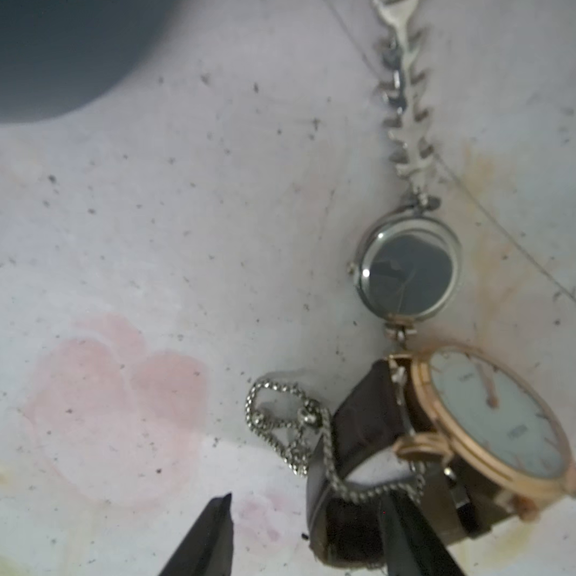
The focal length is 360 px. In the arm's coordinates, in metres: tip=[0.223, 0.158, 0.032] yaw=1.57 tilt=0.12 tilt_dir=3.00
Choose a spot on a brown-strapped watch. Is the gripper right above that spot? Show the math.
Brown-strapped watch: at (492, 419)
Going straight down, the gripper lands at: (306, 517)
Gap right in the image ≈ 0.042 m
Gap up in the image ≈ 0.031 m
Image right, in the arm's axes = (cos(yaw), sin(yaw)) = (cos(1.57), sin(1.57)) = (0.001, 1.000)
Image up, in the arm's axes = (-sin(yaw), cos(yaw)) = (-1.000, 0.001)
Move = gap right · image right + gap up · image up = 0.042 · (0.001, 1.000) + 0.031 · (-1.000, 0.001) = (-0.031, 0.042) m
New position = tip + move = (0.223, 0.158) + (-0.031, 0.042) = (0.192, 0.200) m
Distance to move = √((-0.031)² + 0.042²) = 0.052 m
Lined up (within 0.02 m)? 0.052 ≥ 0.02, so no
